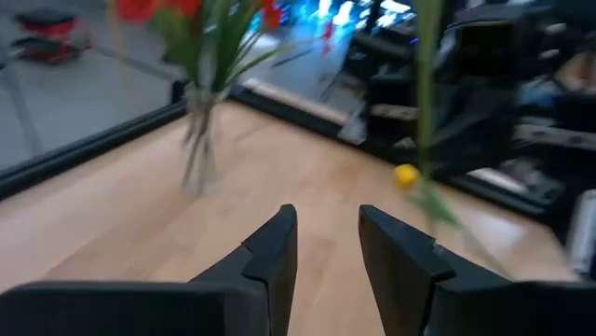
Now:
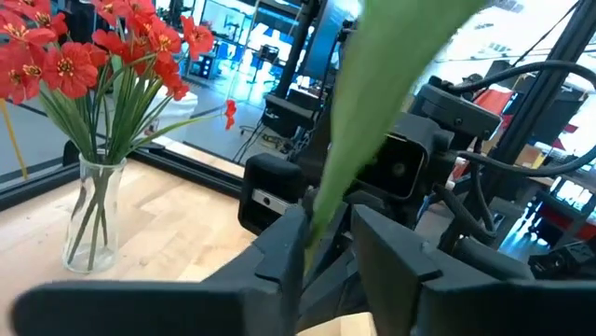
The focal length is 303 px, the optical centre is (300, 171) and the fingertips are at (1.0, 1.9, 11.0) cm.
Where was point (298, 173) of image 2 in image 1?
[411, 81]
